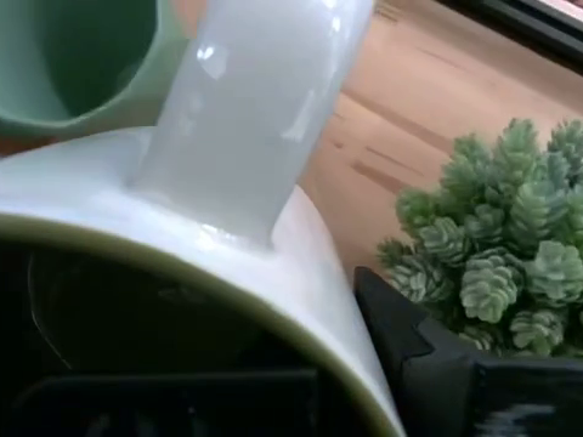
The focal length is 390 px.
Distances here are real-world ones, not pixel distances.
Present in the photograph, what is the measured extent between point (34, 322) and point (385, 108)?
24.5cm

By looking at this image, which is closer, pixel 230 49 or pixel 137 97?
pixel 230 49

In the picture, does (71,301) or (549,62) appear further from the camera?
(549,62)

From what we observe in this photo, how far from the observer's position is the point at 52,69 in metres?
0.212

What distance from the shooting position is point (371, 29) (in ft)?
0.949

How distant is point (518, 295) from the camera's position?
0.145 meters

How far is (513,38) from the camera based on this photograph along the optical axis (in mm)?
277

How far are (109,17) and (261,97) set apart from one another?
0.620ft

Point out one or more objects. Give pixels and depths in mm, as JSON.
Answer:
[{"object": "handle", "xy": [252, 109], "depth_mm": 77}, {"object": "plant", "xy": [525, 231], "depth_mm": 147}]

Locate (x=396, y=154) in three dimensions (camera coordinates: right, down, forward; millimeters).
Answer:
(75, -45, 279)

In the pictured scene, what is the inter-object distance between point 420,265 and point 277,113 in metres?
0.115

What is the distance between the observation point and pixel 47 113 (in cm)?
19.6

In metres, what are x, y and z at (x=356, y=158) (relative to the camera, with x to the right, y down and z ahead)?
(0.047, -0.043, 0.282)

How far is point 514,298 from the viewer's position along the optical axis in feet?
0.452

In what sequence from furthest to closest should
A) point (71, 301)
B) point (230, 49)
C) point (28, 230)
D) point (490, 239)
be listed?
point (490, 239)
point (71, 301)
point (230, 49)
point (28, 230)

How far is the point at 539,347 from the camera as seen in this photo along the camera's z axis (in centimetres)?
14.2

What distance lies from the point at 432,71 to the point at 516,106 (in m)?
0.064

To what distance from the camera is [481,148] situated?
186mm
